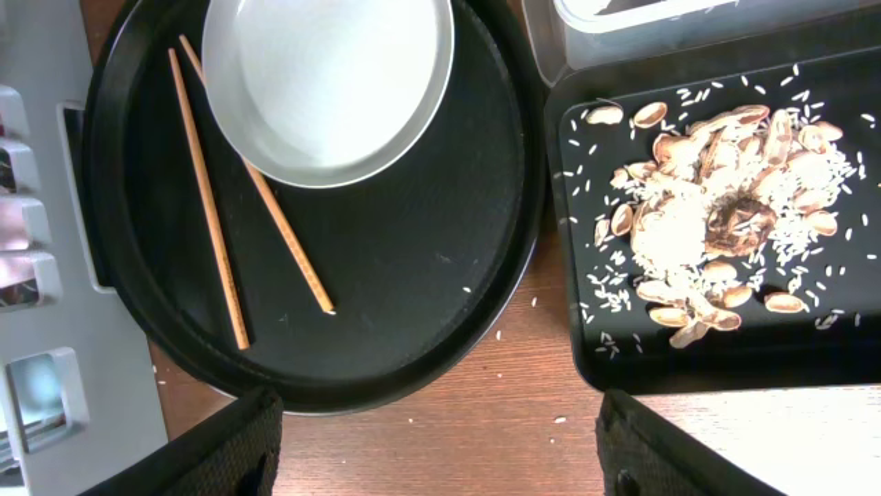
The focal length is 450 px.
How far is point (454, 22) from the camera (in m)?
0.299
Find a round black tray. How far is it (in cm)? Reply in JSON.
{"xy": [417, 234], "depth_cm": 31.6}
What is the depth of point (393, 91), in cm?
31.3
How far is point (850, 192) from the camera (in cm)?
25.5
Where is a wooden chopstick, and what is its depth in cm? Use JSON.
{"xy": [222, 256], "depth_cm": 35.0}
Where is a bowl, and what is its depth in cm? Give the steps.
Pixel: (328, 69)
Edge pixels: (207, 94), (442, 94)
Apparent size = 442 - 207 = 235 px
Real size ≈ 17.4 cm
Distance from the camera = focal length × real size / apparent size = 450 × 17.4 / 235 = 33.3 cm
